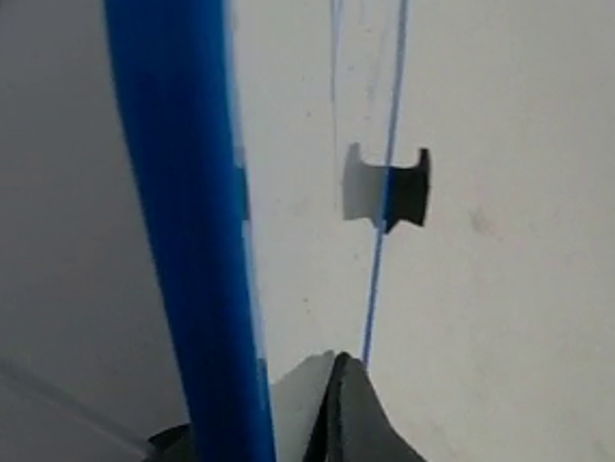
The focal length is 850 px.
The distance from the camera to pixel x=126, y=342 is 24.2 centimetres.
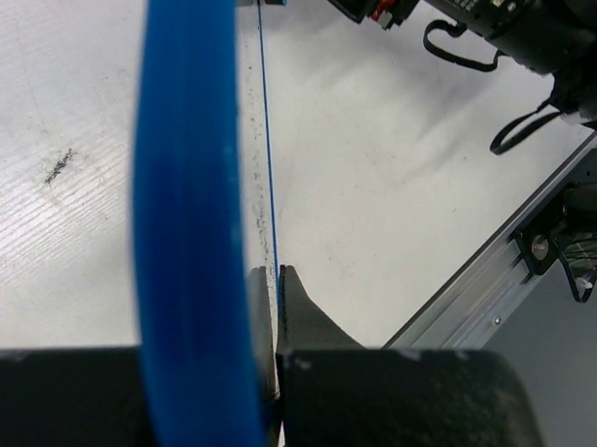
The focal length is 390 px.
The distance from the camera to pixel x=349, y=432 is 2.8 centimetres.
